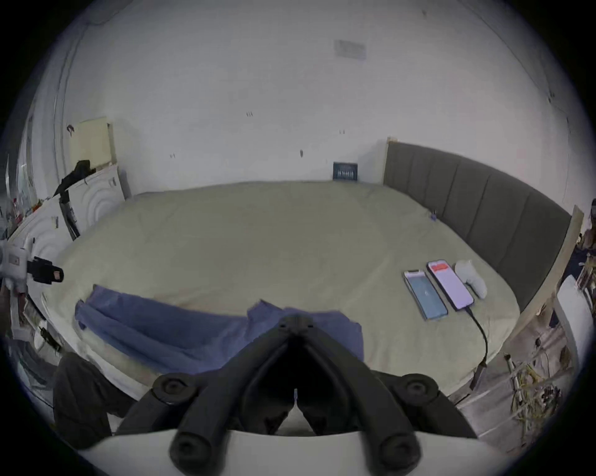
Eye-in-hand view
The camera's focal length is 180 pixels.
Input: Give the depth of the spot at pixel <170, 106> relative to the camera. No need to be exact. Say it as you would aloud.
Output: Eighty centimetres
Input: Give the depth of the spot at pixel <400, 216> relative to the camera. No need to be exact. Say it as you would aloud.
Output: Sixty-one centimetres
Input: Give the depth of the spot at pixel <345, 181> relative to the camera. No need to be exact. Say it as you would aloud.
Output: One hundred eleven centimetres
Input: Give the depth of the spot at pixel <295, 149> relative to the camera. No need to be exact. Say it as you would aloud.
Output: One hundred seven centimetres
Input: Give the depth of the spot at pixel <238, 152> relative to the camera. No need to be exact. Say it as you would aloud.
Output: One hundred six centimetres
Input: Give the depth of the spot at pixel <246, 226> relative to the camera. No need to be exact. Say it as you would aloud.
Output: Fifty-eight centimetres
